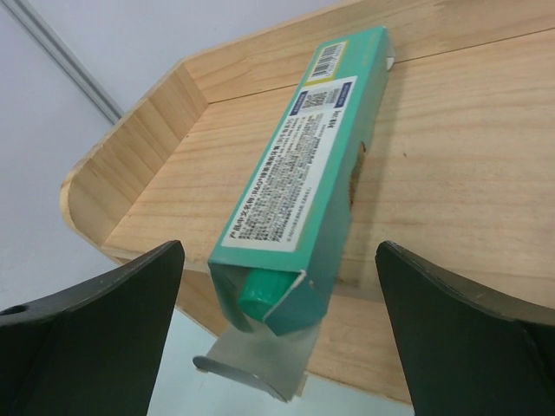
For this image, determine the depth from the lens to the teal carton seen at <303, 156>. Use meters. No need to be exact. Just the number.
0.16
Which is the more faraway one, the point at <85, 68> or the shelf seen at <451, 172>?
point at <85, 68>
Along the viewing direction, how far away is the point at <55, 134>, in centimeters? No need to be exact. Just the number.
66
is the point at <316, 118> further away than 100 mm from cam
Yep
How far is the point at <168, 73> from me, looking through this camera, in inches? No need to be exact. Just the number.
13
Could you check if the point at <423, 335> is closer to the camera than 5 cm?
Nope
